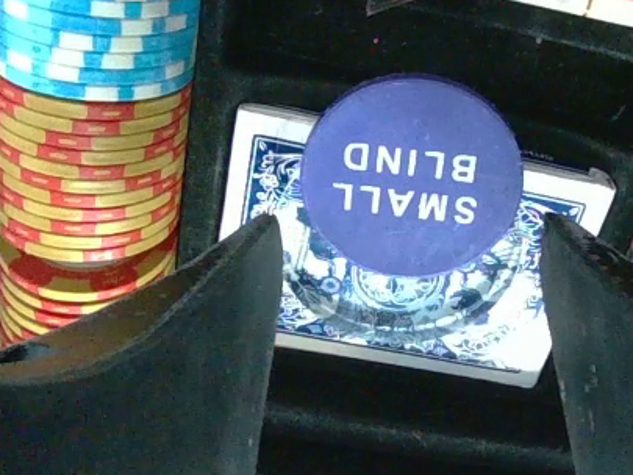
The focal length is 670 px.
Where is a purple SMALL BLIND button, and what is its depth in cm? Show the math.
Location: (410, 157)
Edges: (302, 175), (522, 175)
Size in the image = 522 - 302 = 220 px
True size: about 4.7 cm
Depth = focal length * true size / size in the image = 670 * 4.7 / 220 = 14.3 cm
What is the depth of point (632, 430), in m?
0.086
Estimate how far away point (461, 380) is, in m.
0.183
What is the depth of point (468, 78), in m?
0.158
